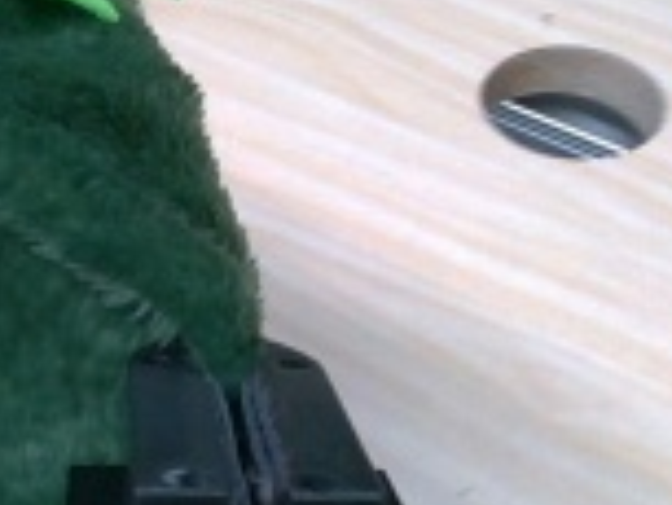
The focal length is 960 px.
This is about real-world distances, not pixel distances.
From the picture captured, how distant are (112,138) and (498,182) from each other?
0.195 m

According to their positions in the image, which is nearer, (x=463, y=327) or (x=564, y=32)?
(x=463, y=327)

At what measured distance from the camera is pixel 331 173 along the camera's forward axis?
281mm

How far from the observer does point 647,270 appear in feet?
0.855

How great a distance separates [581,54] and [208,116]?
115 mm

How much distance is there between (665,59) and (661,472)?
0.141m

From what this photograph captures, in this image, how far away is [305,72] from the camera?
310 millimetres

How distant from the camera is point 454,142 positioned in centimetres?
29.0

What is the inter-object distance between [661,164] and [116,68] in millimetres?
216

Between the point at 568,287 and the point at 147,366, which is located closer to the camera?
the point at 147,366

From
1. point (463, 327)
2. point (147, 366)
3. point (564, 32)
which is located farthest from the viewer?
point (564, 32)

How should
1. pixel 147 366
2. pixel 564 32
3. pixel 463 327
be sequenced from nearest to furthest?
pixel 147 366 < pixel 463 327 < pixel 564 32

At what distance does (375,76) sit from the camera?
0.309 metres

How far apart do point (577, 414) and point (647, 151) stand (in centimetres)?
9.0

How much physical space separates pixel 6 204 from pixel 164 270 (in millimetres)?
17

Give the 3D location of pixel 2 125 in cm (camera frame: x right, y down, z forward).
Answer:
(-3.2, -1.2, 8.9)

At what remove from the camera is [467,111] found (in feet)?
0.983

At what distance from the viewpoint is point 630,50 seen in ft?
1.041

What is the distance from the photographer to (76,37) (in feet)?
0.316

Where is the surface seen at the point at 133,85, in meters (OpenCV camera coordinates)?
(-0.021, -0.017, 0.098)

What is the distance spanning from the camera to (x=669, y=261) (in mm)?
263

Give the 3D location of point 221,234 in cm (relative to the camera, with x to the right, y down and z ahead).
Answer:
(-1.3, -0.2, 10.8)

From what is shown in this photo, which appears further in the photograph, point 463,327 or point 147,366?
point 463,327
